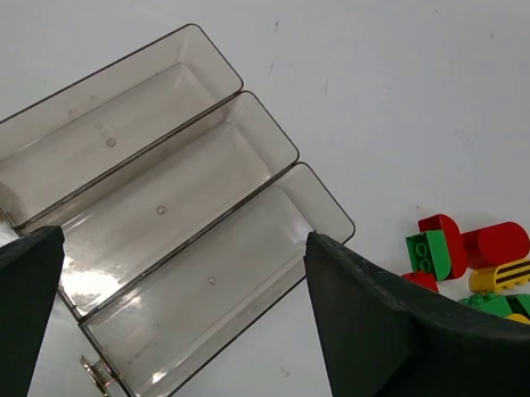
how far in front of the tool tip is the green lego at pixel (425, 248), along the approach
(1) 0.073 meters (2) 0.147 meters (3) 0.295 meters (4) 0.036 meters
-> 2
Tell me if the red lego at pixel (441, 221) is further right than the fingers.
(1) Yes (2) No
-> 1
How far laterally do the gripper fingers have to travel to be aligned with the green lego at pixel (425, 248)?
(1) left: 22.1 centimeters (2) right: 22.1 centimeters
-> 2
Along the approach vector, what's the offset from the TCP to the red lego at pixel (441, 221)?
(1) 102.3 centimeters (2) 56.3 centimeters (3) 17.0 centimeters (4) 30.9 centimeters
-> 3
